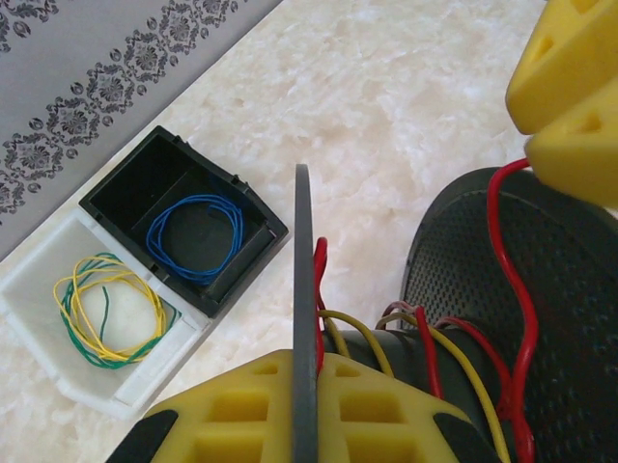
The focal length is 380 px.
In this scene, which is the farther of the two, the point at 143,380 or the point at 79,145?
the point at 79,145

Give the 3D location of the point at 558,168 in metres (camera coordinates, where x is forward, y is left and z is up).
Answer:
(0.080, -0.055, 0.014)

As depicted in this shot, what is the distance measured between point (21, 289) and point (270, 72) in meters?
0.398

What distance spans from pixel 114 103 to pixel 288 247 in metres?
0.289

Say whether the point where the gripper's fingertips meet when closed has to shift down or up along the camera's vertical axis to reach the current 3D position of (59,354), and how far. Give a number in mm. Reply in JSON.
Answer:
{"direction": "down", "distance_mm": 77}

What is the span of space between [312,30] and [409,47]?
0.470ft

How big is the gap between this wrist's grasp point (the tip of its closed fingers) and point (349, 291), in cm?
30.8

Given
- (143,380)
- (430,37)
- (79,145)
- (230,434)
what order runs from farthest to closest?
(430,37), (79,145), (143,380), (230,434)

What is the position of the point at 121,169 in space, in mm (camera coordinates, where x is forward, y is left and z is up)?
(401, 192, 69)

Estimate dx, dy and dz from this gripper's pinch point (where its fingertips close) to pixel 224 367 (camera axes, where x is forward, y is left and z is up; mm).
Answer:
(292, 80, -101)

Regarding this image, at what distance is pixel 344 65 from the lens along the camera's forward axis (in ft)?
1.689

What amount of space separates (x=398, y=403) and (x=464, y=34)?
0.568m

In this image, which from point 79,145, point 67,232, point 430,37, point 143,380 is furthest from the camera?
point 430,37

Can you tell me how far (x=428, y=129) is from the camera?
18.02 inches

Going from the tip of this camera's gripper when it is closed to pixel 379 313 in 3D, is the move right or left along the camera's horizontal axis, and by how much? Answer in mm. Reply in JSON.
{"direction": "right", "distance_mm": 77}

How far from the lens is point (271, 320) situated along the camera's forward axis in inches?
15.62

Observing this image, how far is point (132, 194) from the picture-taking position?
43.3 cm

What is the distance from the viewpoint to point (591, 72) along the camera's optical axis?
83 mm

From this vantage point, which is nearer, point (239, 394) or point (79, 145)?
point (239, 394)

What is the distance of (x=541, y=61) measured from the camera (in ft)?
0.287

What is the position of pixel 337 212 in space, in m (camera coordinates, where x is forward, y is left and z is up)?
(0.433, -0.040, 0.025)

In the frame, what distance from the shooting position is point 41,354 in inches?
13.20

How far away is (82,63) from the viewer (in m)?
0.420

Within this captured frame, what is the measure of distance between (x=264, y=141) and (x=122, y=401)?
32.8cm

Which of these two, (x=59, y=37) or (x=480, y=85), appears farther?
(x=480, y=85)

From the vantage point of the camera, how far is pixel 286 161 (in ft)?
1.539

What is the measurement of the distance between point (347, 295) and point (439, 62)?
33.4 centimetres
